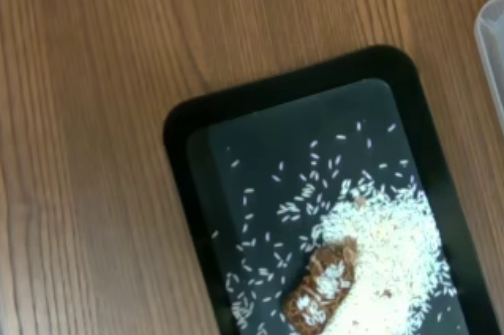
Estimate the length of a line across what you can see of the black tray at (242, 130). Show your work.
True size ≈ 19.8 cm
Edges: (211, 299), (464, 223)
Apparent size = sqrt((464 - 211)^2 + (299 - 223)^2) = 264 px
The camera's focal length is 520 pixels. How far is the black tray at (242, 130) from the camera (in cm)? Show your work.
Depth = focal length * true size / apparent size = 520 * 19.8 / 264 = 39.0 cm
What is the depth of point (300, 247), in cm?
39.2
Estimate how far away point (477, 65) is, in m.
0.405
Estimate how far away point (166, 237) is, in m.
0.393
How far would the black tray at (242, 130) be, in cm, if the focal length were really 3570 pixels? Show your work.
Depth = focal length * true size / apparent size = 3570 * 19.8 / 264 = 267.8 cm
